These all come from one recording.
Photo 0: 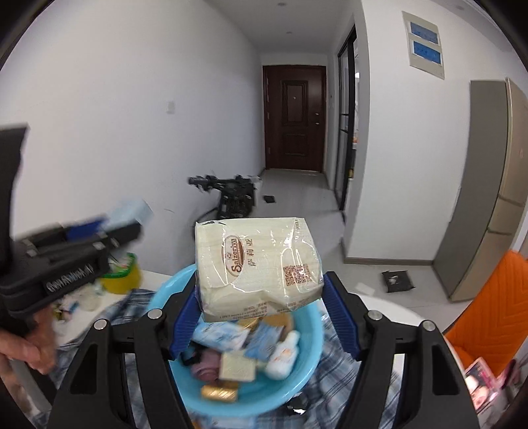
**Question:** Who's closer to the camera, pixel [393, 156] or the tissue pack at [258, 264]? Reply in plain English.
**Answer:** The tissue pack at [258, 264] is the nearer one.

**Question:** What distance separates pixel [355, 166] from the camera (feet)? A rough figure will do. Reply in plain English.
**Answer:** About 5 ft from the camera.

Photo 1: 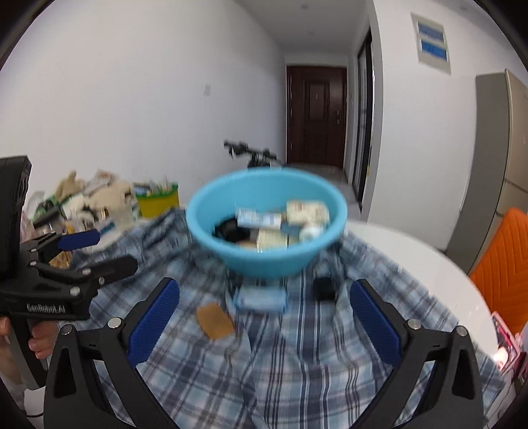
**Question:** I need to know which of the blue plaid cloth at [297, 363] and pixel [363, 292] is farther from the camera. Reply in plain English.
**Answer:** Probably the blue plaid cloth at [297, 363].

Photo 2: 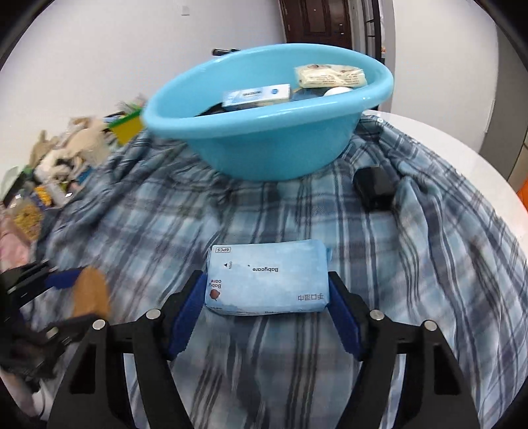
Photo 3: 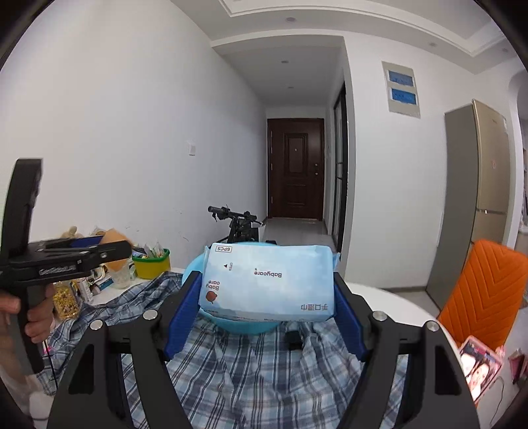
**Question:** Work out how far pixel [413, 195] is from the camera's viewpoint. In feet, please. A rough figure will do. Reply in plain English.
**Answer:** 4 ft or so.

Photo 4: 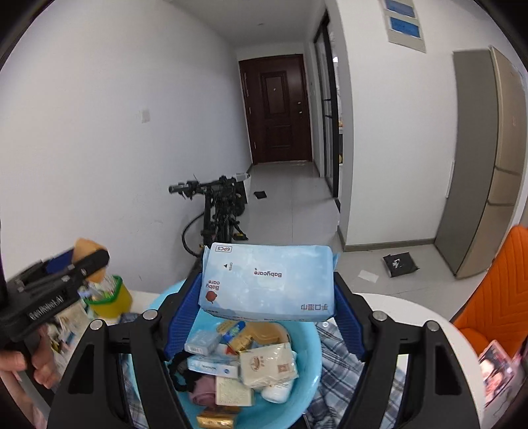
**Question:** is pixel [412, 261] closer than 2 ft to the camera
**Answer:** No

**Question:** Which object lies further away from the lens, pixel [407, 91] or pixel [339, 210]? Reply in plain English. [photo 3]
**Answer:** Pixel [339, 210] is deeper.

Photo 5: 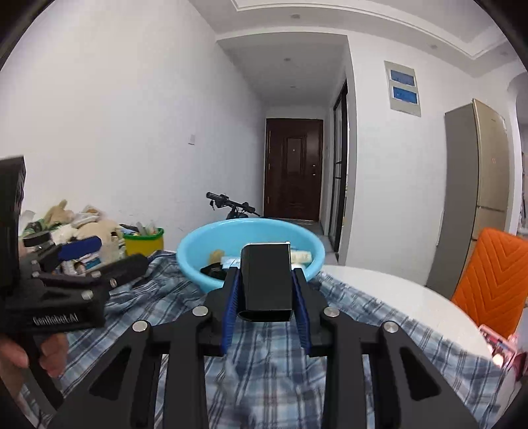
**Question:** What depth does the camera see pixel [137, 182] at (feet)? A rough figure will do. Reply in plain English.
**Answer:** About 3 ft.

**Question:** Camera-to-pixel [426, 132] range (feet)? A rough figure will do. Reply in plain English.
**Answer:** I'd say 4 ft.

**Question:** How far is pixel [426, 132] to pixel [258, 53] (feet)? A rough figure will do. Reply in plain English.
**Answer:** About 6 ft.

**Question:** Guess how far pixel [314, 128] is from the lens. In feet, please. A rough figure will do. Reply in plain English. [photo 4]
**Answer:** It's roughly 10 ft from the lens.

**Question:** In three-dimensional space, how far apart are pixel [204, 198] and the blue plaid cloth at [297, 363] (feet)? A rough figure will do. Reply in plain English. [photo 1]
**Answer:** About 1 ft apart.

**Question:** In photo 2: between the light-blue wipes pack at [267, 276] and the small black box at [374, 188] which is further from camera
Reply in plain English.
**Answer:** The small black box is more distant.

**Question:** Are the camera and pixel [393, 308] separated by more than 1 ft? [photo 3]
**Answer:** Yes

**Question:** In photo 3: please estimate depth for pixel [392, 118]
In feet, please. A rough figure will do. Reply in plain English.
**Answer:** Somewhere near 4 ft.

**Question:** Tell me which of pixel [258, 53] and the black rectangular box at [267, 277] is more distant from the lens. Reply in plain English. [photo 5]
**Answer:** It would be pixel [258, 53].

